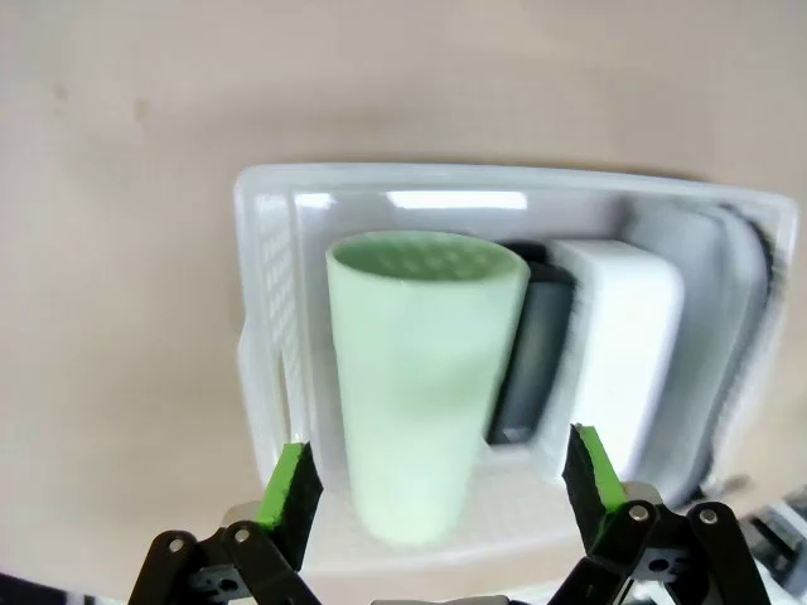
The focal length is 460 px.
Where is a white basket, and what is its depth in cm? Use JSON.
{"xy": [295, 211], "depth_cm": 23.2}
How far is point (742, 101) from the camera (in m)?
0.241
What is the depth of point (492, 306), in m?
0.174
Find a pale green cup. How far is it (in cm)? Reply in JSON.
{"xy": [424, 301], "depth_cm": 16.6}
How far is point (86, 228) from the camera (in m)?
0.221
